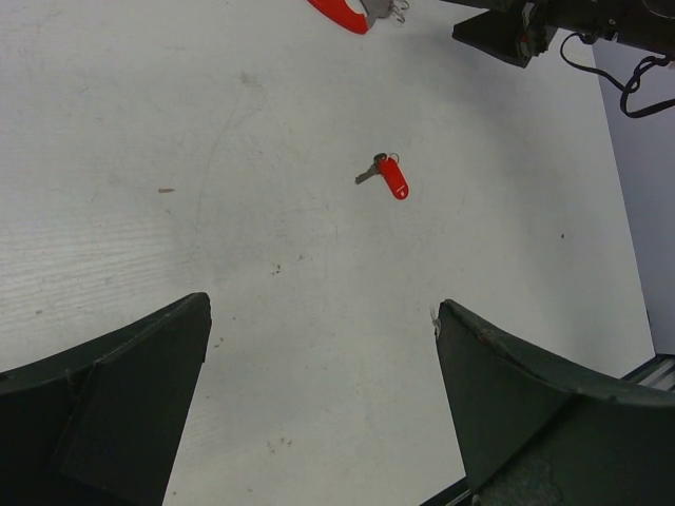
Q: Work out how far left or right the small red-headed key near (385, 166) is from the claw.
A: 0.05 metres to the right
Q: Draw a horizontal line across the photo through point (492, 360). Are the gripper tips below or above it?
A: above
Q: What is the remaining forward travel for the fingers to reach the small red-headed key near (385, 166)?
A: 0.27 metres
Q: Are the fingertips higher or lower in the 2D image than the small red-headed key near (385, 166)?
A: lower
